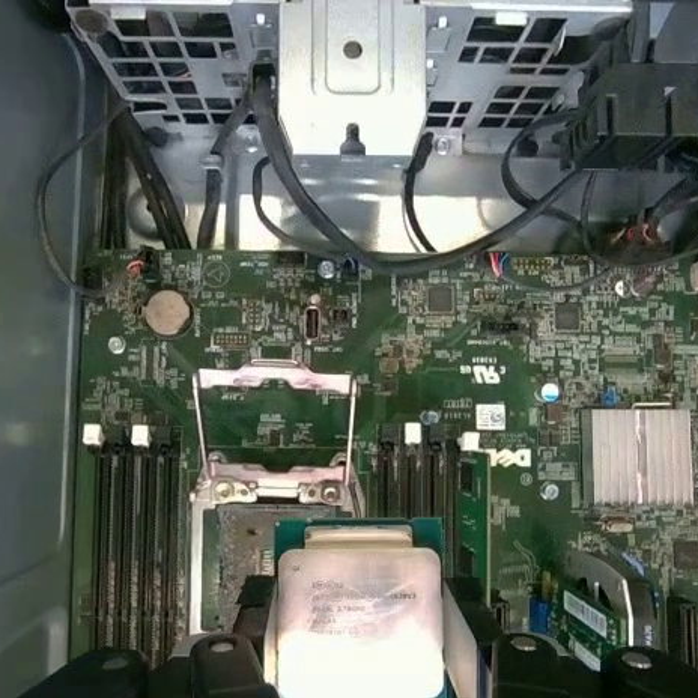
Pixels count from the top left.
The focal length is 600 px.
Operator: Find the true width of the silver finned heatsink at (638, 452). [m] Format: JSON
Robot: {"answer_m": 0.046}
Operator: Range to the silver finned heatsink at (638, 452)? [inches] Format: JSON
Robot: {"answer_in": 10.1}
